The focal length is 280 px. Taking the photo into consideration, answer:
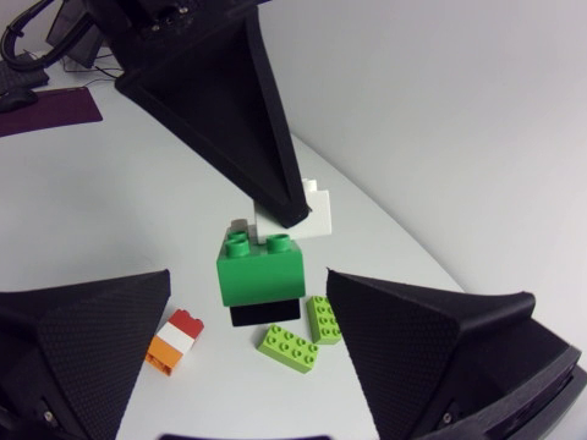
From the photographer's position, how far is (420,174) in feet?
2.009

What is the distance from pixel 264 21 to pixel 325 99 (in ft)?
1.260

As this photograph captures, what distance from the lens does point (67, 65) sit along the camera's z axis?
62.8 centimetres

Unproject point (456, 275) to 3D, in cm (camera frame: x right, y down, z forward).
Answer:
(41.0, 14.0, 59.8)

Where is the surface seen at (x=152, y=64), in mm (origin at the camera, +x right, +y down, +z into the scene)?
(-38, -43, 61)

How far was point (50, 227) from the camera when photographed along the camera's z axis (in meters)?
0.253

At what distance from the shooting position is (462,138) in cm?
52.0

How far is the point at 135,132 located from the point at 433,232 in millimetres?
716

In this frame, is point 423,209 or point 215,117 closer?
point 215,117

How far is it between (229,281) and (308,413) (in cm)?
23.9

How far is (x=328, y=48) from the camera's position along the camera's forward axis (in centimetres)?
66.7

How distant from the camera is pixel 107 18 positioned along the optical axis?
0.048 m

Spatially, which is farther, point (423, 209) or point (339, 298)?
point (423, 209)

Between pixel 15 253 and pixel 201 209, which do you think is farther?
pixel 201 209

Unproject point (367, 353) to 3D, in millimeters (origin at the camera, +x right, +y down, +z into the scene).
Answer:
(25, 42, 79)

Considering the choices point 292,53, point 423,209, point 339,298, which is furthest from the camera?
point 292,53

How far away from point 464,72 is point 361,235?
434mm

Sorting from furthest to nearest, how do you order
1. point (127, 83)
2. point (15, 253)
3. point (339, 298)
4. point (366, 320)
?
point (15, 253), point (339, 298), point (366, 320), point (127, 83)

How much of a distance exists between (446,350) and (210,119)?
0.304ft

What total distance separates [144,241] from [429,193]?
1.961ft

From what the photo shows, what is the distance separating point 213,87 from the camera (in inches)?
3.19

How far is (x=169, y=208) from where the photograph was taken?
0.380 meters

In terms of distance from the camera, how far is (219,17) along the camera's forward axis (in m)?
0.061
